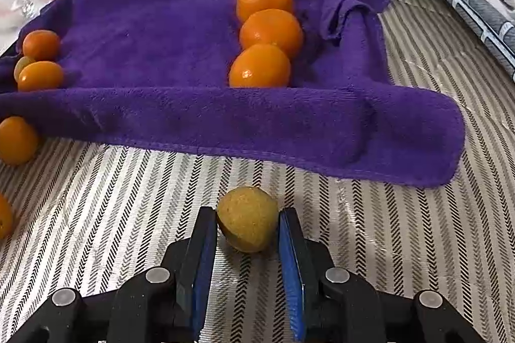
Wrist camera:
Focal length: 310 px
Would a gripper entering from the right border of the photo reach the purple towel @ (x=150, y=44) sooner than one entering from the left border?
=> No
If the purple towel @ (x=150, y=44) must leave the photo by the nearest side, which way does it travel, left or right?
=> Left
